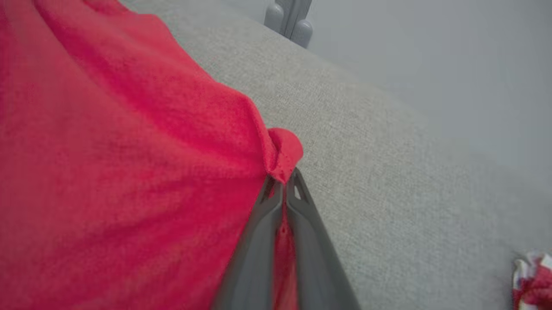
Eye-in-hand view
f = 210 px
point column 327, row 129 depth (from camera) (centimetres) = 19
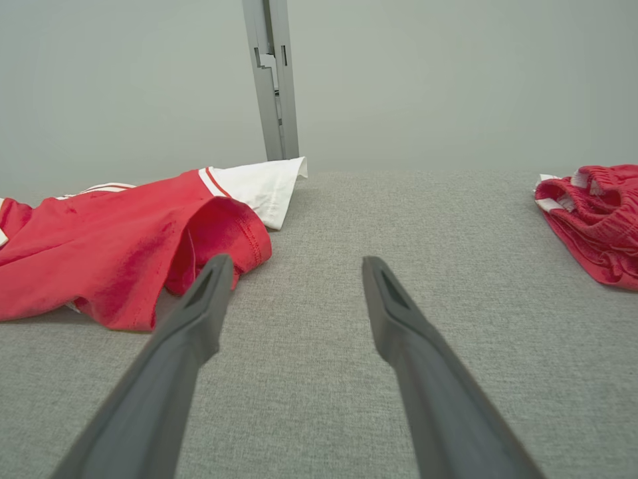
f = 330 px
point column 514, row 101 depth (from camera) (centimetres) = 66
